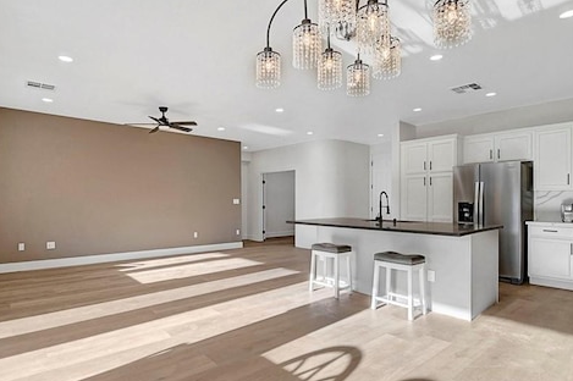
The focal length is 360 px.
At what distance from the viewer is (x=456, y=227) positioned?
3.88 m

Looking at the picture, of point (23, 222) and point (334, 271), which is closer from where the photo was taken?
point (334, 271)

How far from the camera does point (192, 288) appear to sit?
15.6 ft

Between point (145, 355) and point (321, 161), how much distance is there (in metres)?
6.77

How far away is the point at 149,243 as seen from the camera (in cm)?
735

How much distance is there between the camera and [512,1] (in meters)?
2.89

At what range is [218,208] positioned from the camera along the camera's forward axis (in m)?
8.59

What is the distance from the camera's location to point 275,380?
2.39 m

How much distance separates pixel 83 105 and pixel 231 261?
12.3ft

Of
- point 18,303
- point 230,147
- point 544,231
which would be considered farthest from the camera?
point 230,147

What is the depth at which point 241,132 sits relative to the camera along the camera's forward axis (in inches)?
311

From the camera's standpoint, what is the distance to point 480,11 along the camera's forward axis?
120 inches

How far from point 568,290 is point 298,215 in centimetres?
565

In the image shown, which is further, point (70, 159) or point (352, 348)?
point (70, 159)

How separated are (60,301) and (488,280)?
16.3ft

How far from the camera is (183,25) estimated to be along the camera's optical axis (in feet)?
10.2

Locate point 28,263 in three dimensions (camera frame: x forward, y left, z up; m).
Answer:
(5.84, 4.41, -1.24)

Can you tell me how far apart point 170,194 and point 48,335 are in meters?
4.82

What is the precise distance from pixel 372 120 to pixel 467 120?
1.61 m

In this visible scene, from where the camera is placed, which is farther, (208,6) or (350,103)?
(350,103)

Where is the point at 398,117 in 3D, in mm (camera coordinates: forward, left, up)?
(6597, -2008, 1307)

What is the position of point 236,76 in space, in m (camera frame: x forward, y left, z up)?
(4.39, 0.62, 1.40)

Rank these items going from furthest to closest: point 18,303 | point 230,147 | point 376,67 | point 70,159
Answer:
point 230,147 → point 70,159 → point 18,303 → point 376,67
